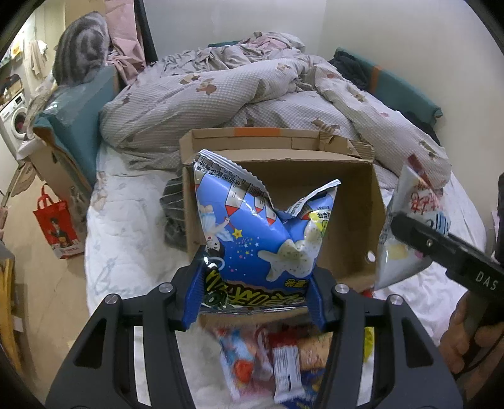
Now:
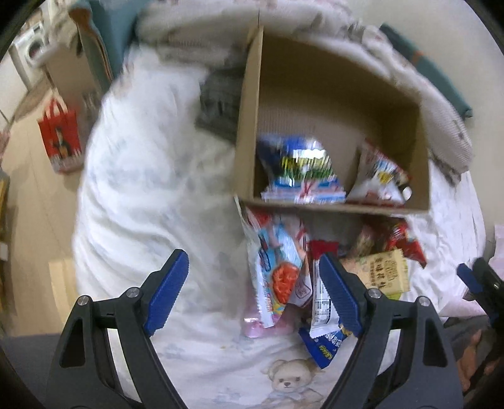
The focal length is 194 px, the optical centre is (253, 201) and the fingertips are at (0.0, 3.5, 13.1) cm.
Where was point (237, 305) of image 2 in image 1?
[223, 380]
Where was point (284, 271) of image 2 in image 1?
[240, 364]
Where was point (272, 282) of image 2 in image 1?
[235, 370]
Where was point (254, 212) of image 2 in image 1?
[215, 327]
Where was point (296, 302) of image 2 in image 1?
[262, 378]
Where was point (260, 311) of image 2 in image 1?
[230, 389]
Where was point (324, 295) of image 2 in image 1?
[282, 372]
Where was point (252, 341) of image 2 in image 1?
[239, 404]
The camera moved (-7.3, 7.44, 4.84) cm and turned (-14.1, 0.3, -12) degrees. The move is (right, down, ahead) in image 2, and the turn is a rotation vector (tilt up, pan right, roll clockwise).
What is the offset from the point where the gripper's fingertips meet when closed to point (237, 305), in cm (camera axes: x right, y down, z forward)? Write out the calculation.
Match in image 1: (223, 380)
Lens distortion: too large to triangulate
Depth ≈ 18.9 cm
Right of the camera ≈ -1.7 cm
Down from the camera ≈ 11.3 cm
Offset = (right, down, depth) - fingertips = (-1.7, 11.3, 18.9) - (0.0, 3.5, 13.1) = (-1.7, 7.8, 5.8) cm
Would the fingertips close on that exact spot? no
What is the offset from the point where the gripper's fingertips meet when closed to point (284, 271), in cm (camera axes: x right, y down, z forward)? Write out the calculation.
Match in image 1: (240, 364)
Lens distortion: too large to triangulate
Depth ≈ 15.0 cm
Right of the camera ≈ 2.5 cm
Down from the camera ≈ 5.7 cm
Offset = (right, down, depth) - fingertips = (2.5, 5.7, 15.0) - (0.0, 3.5, 13.1) = (2.5, 2.2, 1.9) cm
Would the fingertips close on that exact spot? no
